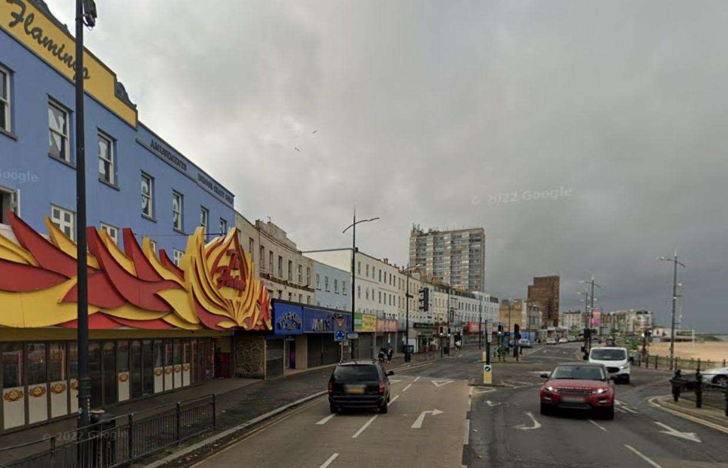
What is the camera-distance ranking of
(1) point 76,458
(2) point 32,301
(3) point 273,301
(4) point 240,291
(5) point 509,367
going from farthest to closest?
(5) point 509,367, (3) point 273,301, (4) point 240,291, (2) point 32,301, (1) point 76,458

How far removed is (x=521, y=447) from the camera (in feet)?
39.2

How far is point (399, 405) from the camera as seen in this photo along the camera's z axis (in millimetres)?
19094

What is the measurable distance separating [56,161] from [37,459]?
8.61 metres

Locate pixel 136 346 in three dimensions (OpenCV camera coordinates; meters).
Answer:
(-8.62, 4.27, 19.34)

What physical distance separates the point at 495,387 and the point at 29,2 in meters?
24.8

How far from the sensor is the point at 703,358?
238 ft

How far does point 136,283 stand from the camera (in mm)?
13633

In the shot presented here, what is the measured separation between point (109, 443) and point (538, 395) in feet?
62.3

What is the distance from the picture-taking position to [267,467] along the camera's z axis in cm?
1021

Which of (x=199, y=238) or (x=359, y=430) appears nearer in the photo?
(x=359, y=430)

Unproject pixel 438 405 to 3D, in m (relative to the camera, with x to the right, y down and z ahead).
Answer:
(2.79, 6.48, 19.25)

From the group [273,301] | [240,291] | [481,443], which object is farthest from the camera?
[273,301]

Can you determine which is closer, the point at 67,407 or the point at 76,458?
the point at 76,458

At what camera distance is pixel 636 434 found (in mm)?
13797

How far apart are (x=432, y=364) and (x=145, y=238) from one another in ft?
121

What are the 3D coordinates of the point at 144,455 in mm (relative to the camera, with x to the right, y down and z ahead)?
(-4510, 4553, 10500)

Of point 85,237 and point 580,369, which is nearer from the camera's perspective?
point 85,237

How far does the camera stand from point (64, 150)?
14.1 metres

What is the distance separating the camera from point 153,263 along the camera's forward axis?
1466 centimetres

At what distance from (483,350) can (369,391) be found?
61.9 meters

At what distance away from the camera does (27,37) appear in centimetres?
1254

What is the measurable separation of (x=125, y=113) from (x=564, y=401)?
17.0 meters
